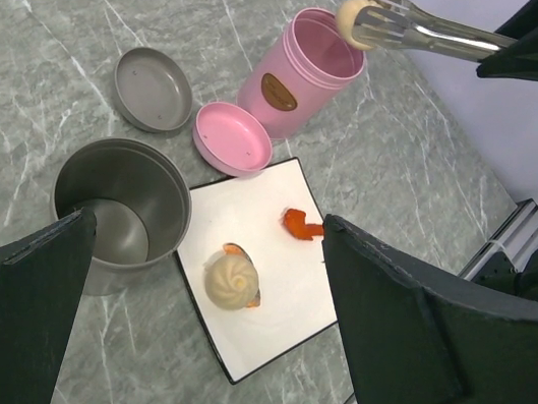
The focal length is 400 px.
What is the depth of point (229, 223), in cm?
48.8
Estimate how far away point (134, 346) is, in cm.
40.6
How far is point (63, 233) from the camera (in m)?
0.122
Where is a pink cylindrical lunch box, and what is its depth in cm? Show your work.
Location: (309, 64)
Endpoints: (272, 46), (327, 101)
Size in the image = sqrt((327 - 272)^2 + (101 - 46)^2) = 78 px
True size: about 9.5 cm
Distance = focal length * true size / size in the image = 400 * 9.5 / 78 = 48.7 cm
